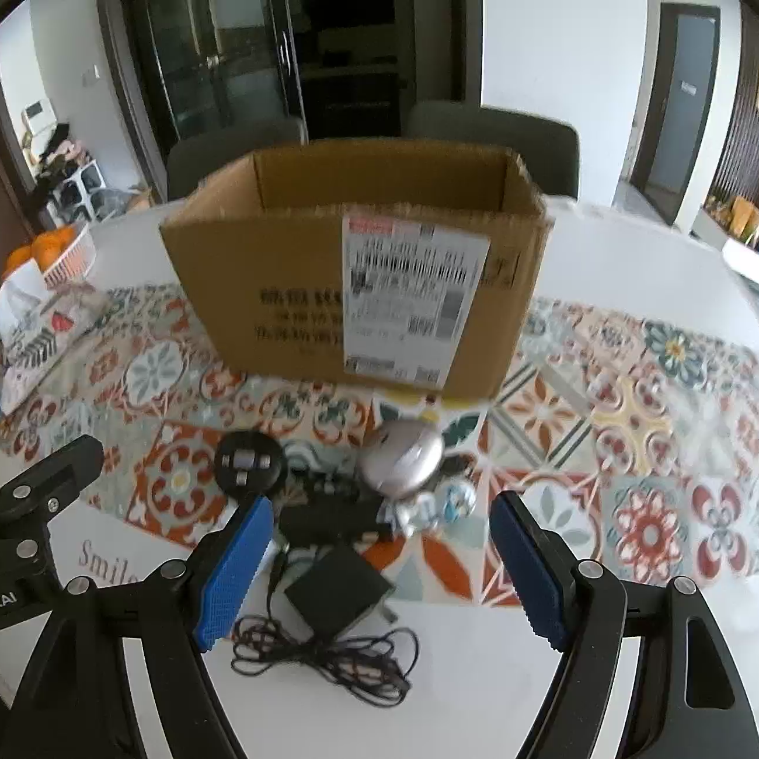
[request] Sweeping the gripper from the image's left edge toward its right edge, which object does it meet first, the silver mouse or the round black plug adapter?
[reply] the round black plug adapter
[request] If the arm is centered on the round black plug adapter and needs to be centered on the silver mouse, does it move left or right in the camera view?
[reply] right
